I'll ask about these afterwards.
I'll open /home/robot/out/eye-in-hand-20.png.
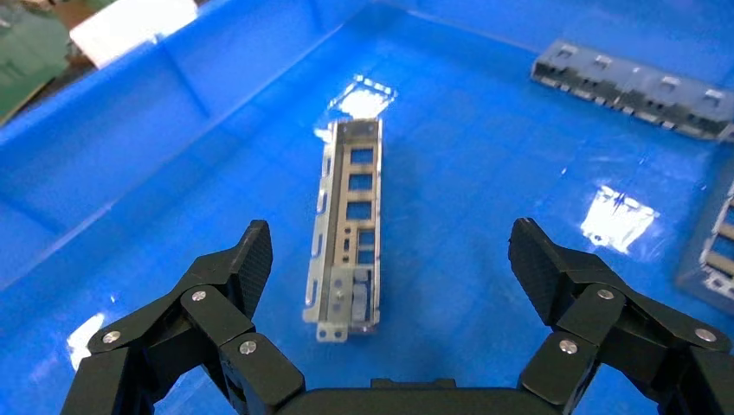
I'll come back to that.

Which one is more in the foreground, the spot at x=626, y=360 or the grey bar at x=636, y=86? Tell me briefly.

The spot at x=626, y=360 is nearer.

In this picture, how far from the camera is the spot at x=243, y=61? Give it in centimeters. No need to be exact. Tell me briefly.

28 centimetres from the camera.

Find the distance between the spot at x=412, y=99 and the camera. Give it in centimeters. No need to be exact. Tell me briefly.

27 centimetres.

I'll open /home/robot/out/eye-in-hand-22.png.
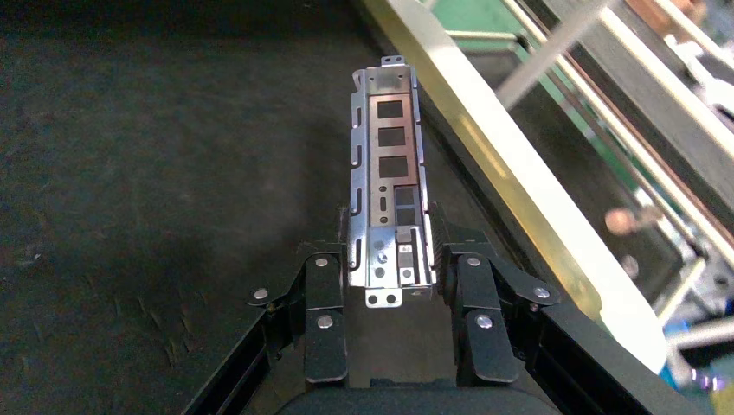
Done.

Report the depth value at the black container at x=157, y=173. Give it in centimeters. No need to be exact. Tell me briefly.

Around 22 centimetres.

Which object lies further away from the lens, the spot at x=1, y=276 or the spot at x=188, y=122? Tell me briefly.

The spot at x=188, y=122, I'd say.

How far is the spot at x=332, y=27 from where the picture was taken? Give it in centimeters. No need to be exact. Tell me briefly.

The spot at x=332, y=27 sits about 38 centimetres away.

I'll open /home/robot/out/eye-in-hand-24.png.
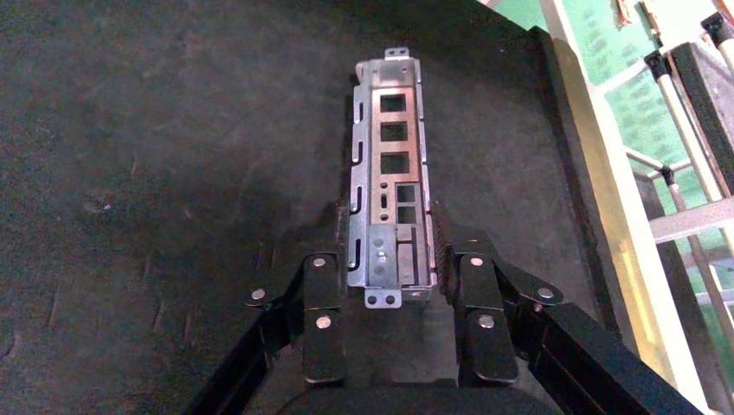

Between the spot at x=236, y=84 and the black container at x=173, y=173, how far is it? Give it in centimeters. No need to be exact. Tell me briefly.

About 5 centimetres.

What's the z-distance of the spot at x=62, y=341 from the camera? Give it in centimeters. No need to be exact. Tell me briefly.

Roughly 11 centimetres from the viewpoint.

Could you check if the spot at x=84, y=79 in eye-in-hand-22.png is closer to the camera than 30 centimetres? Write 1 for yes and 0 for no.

1

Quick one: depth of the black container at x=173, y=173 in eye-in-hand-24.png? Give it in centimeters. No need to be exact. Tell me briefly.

It's roughly 14 centimetres from the lens.

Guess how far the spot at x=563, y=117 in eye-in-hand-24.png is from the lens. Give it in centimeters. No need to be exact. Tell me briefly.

It's about 34 centimetres away.

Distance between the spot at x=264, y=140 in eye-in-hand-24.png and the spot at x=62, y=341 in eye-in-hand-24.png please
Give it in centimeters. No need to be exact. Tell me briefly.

Close to 10 centimetres.

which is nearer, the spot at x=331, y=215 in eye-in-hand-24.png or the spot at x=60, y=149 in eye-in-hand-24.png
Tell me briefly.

The spot at x=60, y=149 in eye-in-hand-24.png is nearer the lens.

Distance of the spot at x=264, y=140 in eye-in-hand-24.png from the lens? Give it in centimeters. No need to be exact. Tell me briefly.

The depth is 17 centimetres.

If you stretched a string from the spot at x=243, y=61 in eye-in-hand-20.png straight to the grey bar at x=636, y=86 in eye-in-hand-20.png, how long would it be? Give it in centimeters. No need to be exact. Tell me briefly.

Close to 26 centimetres.

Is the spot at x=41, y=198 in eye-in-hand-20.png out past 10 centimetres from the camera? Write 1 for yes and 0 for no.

1

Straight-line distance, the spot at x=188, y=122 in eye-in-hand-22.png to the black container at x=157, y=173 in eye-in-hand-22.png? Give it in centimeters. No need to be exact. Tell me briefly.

Close to 4 centimetres.

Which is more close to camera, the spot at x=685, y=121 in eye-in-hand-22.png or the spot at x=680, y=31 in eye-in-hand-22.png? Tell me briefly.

The spot at x=685, y=121 in eye-in-hand-22.png is nearer the lens.

